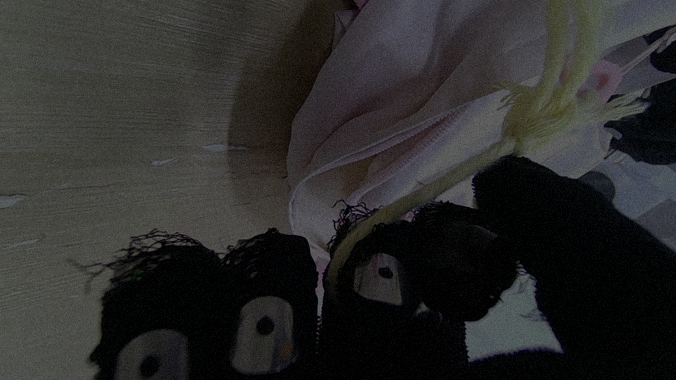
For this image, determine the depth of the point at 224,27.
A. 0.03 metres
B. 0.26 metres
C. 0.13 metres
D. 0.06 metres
C
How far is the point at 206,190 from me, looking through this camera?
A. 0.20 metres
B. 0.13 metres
A
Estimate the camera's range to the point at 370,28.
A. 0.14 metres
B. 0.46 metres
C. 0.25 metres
A
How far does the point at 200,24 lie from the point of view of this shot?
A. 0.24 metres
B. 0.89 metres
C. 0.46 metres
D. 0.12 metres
D
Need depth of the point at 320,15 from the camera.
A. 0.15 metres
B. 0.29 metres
A
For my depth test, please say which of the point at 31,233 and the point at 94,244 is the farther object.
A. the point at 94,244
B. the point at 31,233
A
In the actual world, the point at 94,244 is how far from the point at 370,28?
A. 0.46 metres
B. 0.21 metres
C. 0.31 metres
B
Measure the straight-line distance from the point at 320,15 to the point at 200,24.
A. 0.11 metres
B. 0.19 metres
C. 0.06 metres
C
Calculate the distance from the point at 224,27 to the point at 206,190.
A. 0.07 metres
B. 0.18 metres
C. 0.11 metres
C
